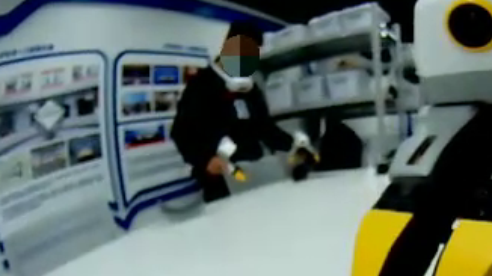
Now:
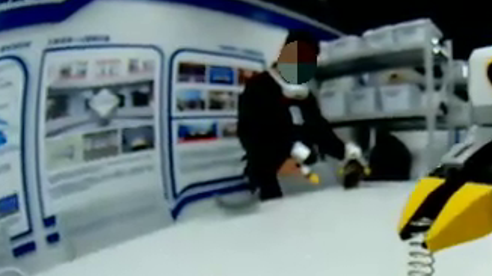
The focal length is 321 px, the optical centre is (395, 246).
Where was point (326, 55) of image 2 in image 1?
[272, 46]
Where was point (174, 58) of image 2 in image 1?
[118, 61]
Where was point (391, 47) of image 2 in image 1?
[338, 33]
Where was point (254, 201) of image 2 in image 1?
[199, 204]
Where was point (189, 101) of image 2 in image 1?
[134, 105]
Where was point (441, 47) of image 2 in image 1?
[389, 31]
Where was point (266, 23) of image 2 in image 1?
[209, 18]
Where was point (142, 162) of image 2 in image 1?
[90, 172]
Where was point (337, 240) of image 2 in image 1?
[280, 240]
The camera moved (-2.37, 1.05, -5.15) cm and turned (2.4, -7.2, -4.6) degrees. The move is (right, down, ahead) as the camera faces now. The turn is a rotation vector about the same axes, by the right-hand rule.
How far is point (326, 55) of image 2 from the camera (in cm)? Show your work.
In image 1: (272, 46)
Lens distortion: too large to triangulate
Depth ≈ 249.2 cm
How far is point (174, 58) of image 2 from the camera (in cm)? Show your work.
In image 1: (118, 61)
Lens distortion: too large to triangulate
Depth ≈ 153.9 cm
